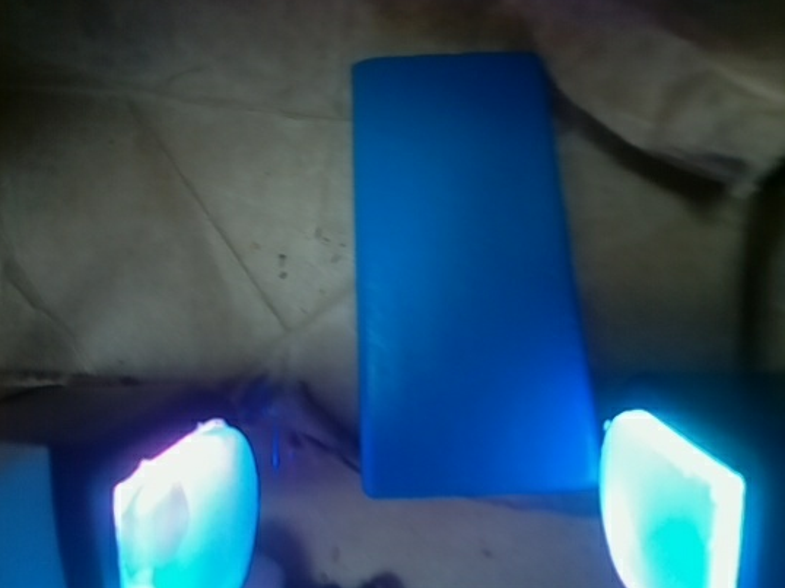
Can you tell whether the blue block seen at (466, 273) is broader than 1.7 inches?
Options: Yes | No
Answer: No
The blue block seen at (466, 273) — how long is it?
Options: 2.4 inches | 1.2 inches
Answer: 2.4 inches
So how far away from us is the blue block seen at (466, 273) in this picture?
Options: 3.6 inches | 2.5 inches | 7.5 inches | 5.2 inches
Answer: 2.5 inches
